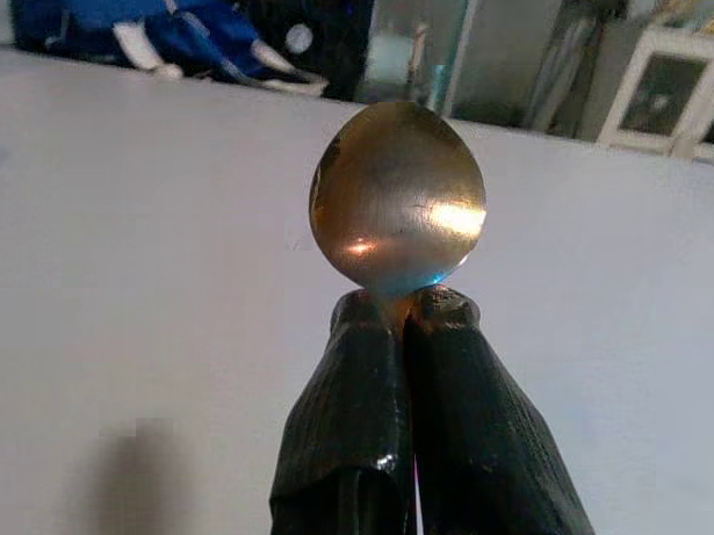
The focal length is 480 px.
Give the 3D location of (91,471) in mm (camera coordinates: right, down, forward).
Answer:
(-91, 70, 161)

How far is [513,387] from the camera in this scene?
0.069 meters

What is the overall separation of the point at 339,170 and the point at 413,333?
0.132 ft

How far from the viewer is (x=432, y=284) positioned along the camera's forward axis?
10.0 cm

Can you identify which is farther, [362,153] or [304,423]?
[362,153]

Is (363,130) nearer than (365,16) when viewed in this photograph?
Yes

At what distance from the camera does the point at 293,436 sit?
2.64 inches

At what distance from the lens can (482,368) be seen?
0.070m

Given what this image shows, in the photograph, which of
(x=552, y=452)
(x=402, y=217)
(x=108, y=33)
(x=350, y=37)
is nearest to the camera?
(x=552, y=452)

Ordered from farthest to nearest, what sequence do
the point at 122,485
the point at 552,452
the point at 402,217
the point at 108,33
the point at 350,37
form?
the point at 350,37 → the point at 108,33 → the point at 122,485 → the point at 402,217 → the point at 552,452

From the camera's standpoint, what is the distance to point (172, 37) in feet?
2.237

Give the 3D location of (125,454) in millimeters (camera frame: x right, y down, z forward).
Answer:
(-82, 67, 168)

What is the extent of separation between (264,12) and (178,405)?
31.93 inches

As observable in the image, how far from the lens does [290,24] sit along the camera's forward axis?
83.5cm

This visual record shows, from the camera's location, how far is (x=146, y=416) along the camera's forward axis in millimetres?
182

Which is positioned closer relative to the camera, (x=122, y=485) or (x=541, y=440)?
(x=541, y=440)

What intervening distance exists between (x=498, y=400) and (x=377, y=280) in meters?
0.043

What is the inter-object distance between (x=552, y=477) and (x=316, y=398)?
33 millimetres

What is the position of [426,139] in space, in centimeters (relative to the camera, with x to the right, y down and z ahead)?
(1.5, -2.8, 10.4)

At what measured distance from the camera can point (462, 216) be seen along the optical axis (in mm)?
103

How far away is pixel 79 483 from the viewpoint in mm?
157

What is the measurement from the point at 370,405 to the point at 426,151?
0.061m

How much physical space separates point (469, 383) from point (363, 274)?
42 millimetres
